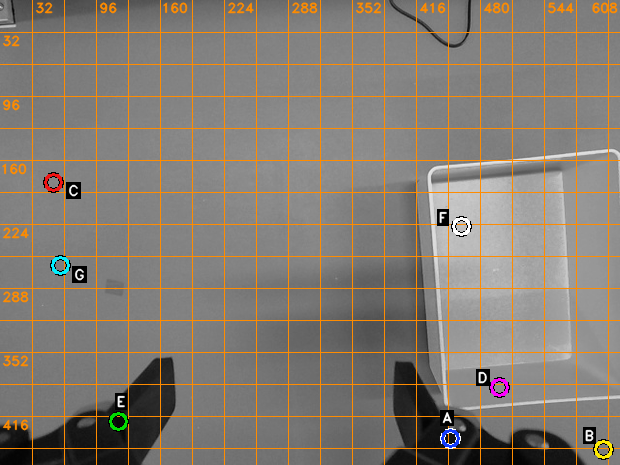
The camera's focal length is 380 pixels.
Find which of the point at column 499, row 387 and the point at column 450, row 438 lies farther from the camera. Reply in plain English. Between the point at column 499, row 387 and the point at column 450, row 438, the more distant from the lens is the point at column 499, row 387.
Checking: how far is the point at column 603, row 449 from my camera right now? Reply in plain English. The point at column 603, row 449 appears at a camera distance of 58 centimeters.
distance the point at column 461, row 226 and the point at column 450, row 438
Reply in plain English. distance from the point at column 461, row 226 to the point at column 450, row 438 is roughly 51 centimeters
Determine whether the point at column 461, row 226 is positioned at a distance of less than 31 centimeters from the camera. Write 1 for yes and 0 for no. 0
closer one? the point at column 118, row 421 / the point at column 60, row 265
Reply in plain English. In the depth comparison of the point at column 118, row 421 and the point at column 60, row 265, the closer one is the point at column 118, row 421.
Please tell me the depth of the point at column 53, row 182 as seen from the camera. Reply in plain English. The point at column 53, row 182 has a depth from the camera of 59 centimeters.
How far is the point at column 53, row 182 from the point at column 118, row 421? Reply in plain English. The distance of the point at column 53, row 182 from the point at column 118, row 421 is about 60 centimeters.
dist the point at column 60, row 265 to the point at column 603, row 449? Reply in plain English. The point at column 60, row 265 and the point at column 603, row 449 are 90 centimeters apart.
